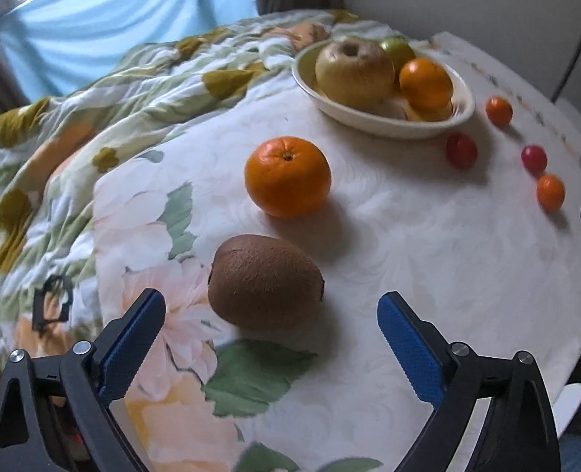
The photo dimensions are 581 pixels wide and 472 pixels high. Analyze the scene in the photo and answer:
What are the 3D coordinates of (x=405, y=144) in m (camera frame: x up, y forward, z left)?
(0.082, 0.218, -0.106)

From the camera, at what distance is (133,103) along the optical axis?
0.60 meters

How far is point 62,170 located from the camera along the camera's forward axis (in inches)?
18.35

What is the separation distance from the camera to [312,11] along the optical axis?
89.0 cm

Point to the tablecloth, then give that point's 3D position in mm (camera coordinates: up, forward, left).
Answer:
(427,234), at (0, 175, -98)

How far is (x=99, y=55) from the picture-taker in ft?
2.73

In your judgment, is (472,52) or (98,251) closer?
(98,251)

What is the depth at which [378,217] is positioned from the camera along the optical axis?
7.29 inches

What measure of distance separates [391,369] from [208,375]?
0.11 metres

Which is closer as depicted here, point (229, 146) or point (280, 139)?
point (280, 139)

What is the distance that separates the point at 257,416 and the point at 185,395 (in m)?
0.05

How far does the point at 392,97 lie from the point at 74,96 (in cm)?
89.2

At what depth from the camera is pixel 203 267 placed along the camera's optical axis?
176 mm

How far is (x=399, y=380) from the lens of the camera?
132mm

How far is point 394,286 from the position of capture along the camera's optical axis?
6.31 inches

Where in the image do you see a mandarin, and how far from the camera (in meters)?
[288, 176], 0.157 meters

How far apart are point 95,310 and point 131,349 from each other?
0.39 m

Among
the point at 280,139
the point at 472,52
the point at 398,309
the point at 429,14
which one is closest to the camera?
the point at 398,309

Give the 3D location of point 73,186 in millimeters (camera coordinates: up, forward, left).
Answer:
(102, 443, 481)

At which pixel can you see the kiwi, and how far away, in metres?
(266, 282), 0.131 metres
